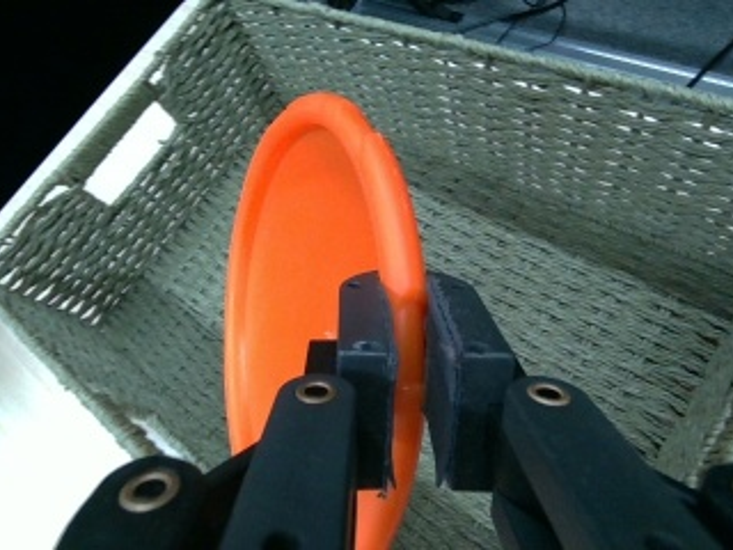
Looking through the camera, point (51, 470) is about 37 cm away.
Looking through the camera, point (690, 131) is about 23 cm away.
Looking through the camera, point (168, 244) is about 41 cm away.
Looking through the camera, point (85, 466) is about 36 cm away.
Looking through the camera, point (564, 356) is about 29 cm away.
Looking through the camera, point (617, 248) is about 31 cm away.
